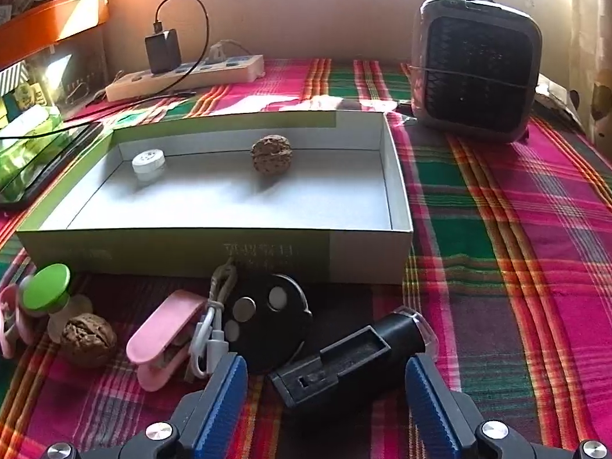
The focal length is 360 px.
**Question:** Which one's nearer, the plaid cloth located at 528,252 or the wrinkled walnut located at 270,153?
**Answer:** Closer: the plaid cloth

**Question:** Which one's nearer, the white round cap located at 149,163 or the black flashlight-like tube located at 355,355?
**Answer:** Closer: the black flashlight-like tube

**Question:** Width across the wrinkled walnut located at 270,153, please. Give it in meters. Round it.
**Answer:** Around 0.03 m across.

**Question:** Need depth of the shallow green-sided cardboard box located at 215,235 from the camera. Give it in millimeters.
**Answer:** Looks like 163 mm.

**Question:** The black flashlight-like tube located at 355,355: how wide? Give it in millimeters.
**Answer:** About 26 mm.

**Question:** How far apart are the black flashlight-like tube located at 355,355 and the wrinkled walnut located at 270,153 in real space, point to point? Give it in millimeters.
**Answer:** That's roughly 162 mm.

